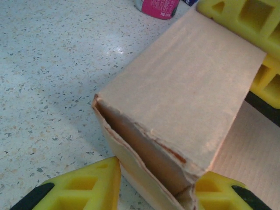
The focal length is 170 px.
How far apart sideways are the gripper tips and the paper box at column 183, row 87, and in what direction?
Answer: Right 0.6in
